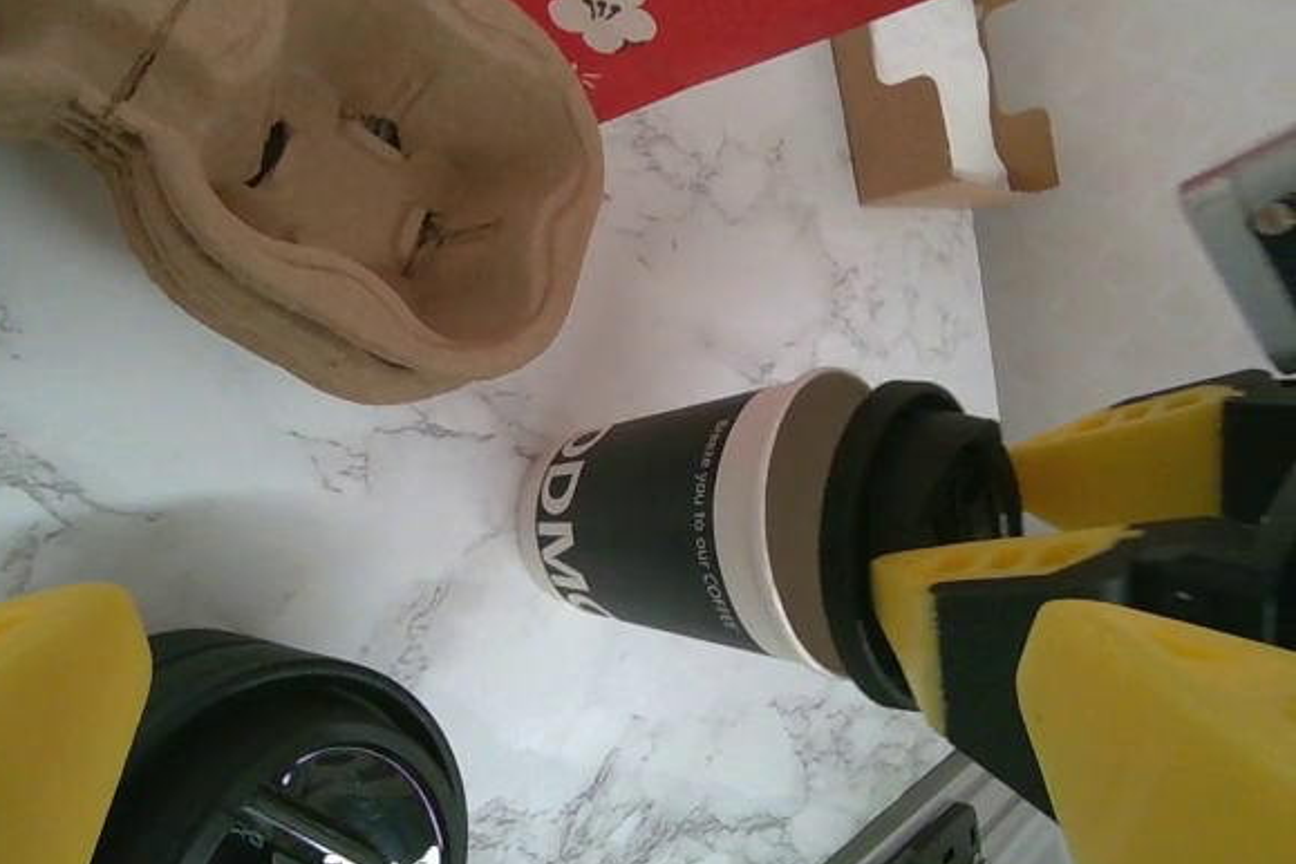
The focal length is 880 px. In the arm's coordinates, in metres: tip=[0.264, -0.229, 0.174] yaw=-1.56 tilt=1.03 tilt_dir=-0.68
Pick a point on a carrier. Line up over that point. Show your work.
Carrier: pixel (289, 124)
Where the gripper would land: (88, 583)
Gap right in the picture: about 0.025 m
Gap up in the picture: about 0.117 m
Picture right, in the arm's axes = (cos(yaw), sin(yaw)) = (cos(-1.56), sin(-1.56)) = (0.011, -1.000)
Picture up, in the arm's axes = (-sin(yaw), cos(yaw)) = (1.000, 0.011)
Move = gap right * picture right + gap up * picture up = 0.025 * (0.011, -1.000) + 0.117 * (1.000, 0.011) = (0.117, -0.024) m
New position = tip + move = (0.264, -0.229) + (0.117, -0.024) = (0.381, -0.253) m
Length of the move = sqrt(0.117^2 + (-0.024)^2) = 0.119 m
Lined up before the move (within 0.02 m)? 0.119 >= 0.02, so no
